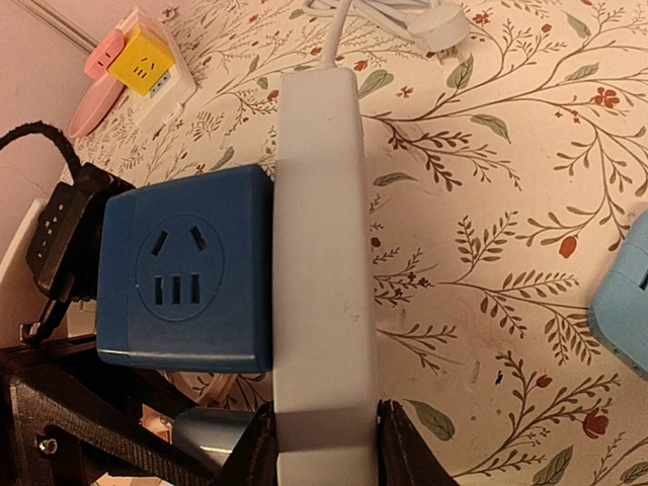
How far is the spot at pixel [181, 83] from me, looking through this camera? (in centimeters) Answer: It's roughly 32.1 centimeters from the lens.
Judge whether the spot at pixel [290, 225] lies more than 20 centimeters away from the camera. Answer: no
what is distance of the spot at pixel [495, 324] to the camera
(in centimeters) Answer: 13.6 centimeters from the camera.
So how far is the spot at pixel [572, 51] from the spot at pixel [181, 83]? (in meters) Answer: About 0.352 meters.
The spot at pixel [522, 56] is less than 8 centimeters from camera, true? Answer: no
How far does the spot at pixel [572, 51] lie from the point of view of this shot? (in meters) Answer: Estimated at 0.153 meters.
